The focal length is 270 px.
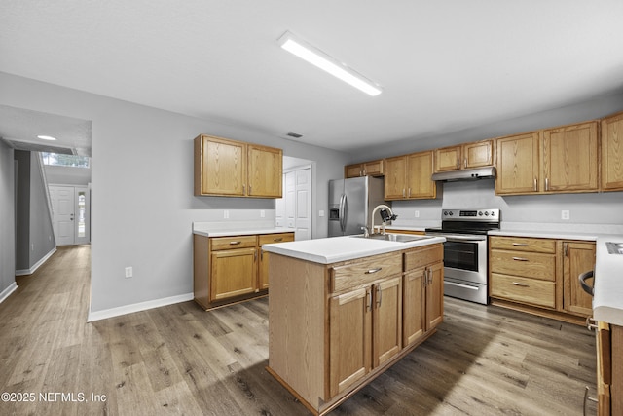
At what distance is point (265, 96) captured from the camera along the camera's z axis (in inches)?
119

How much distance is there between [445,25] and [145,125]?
10.6ft

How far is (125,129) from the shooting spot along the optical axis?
3.11 m

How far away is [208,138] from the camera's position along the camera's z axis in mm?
3406

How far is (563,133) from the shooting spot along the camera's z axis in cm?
311

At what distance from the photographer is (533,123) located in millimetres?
3555

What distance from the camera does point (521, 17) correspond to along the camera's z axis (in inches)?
70.7

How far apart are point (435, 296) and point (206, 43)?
113 inches

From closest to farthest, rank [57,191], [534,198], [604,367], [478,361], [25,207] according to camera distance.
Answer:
[604,367] → [478,361] → [534,198] → [25,207] → [57,191]

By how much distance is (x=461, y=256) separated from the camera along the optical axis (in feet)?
11.6

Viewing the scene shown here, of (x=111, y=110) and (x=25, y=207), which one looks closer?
(x=111, y=110)

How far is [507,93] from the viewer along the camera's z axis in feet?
9.64

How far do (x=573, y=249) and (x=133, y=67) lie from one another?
15.2 ft

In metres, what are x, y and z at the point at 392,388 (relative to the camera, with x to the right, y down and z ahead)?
(0.54, 1.19, 1.79)

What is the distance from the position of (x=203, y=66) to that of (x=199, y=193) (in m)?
1.60

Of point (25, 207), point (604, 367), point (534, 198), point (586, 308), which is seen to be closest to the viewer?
point (604, 367)

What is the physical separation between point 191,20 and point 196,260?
267cm

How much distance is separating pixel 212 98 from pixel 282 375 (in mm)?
2850

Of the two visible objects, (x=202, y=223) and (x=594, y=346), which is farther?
(x=202, y=223)

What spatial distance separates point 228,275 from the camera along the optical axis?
128 inches

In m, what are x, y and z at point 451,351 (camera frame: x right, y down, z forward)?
(1.16, 1.19, 2.24)

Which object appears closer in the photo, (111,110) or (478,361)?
(478,361)

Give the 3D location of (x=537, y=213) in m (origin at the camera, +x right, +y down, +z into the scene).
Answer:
(2.96, 0.08, 3.52)
